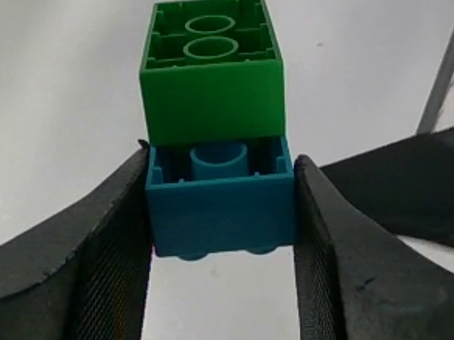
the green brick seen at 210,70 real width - 3.1 cm
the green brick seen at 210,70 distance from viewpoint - 13.1 cm
